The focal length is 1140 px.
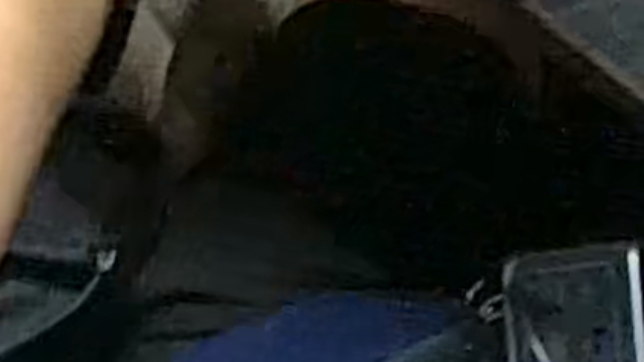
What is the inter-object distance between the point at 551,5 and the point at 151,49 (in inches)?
10.85

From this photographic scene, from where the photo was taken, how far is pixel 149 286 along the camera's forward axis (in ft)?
1.711

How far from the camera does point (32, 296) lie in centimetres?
48.4

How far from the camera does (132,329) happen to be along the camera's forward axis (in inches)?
20.34

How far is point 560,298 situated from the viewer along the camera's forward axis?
0.358 m

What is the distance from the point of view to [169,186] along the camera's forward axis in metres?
0.535

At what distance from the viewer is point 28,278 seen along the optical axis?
48.2 centimetres

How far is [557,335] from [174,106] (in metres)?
0.251

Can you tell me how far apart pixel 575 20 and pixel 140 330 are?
27.2 centimetres

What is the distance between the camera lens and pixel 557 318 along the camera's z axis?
358mm

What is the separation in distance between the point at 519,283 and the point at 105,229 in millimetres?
211

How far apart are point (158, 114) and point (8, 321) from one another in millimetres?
120

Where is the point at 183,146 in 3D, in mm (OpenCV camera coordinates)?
(-64, -16, 542)

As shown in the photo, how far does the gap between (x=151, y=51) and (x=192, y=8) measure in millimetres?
30

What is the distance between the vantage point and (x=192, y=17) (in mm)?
563

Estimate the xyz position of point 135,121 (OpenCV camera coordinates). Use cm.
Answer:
(-8.5, -2.7, 54.1)

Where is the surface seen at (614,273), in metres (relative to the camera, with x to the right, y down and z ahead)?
(0.092, 0.029, 0.351)

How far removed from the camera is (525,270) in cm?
36.6
